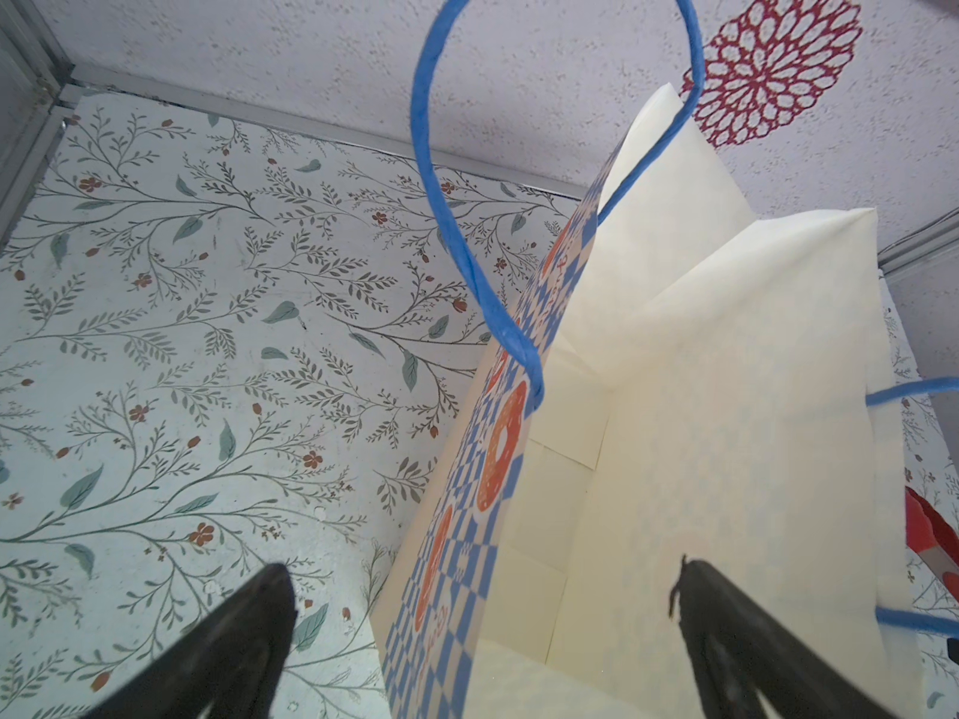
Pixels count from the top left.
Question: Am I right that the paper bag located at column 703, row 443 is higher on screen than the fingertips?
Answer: yes

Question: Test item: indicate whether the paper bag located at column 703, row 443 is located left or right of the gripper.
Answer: right

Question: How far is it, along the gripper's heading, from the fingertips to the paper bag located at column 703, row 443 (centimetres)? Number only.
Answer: 14.6

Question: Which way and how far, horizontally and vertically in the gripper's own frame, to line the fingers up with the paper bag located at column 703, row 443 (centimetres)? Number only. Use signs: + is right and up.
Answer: [13.9, -7.5]

